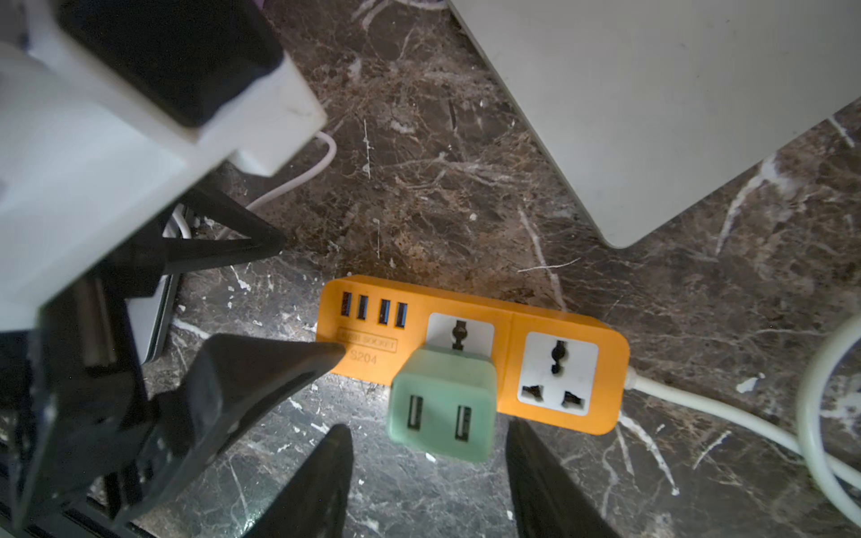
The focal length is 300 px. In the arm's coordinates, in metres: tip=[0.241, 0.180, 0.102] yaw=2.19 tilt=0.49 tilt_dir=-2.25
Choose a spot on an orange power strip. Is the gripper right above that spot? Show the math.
Orange power strip: pixel (512, 335)
Spot straight below the gripper: (437, 414)
Offset right in the picture ≈ 0.032 m
Offset up in the picture ≈ 0.019 m
Picture right, in the arm's axes = (cos(yaw), sin(yaw)) = (cos(2.19), sin(2.19)) = (-0.580, 0.814)
Picture up, in the arm's axes = (-sin(yaw), cos(yaw)) = (-0.814, -0.580)
Move = offset right × picture right + offset up × picture up = 0.032 × (-0.580, 0.814) + 0.019 × (-0.814, -0.580) = (-0.034, 0.015) m
New position = tip + move = (0.241, 0.180) + (-0.034, 0.015) = (0.207, 0.195) m
Distance to move = √((-0.034)² + 0.015²) = 0.037 m
Lined up (within 0.02 m)? 0.037 ≥ 0.02, so no
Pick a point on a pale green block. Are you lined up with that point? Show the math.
Pale green block: pixel (440, 405)
Spot straight below the gripper: (437, 414)
Offset right in the picture ≈ 0.001 m
Offset up in the picture ≈ 0.003 m
Picture right, in the arm's axes = (cos(yaw), sin(yaw)) = (cos(2.19), sin(2.19)) = (-0.580, 0.814)
Picture up, in the arm's axes = (-sin(yaw), cos(yaw)) = (-0.814, -0.580)
Move = offset right × picture right + offset up × picture up = 0.001 × (-0.580, 0.814) + 0.003 × (-0.814, -0.580) = (-0.003, -0.001) m
New position = tip + move = (0.241, 0.180) + (-0.003, -0.001) = (0.238, 0.179) m
Distance to move = √((-0.003)² + (-0.001)²) = 0.003 m
Lined up (within 0.02 m)? 0.003 < 0.02, so yes
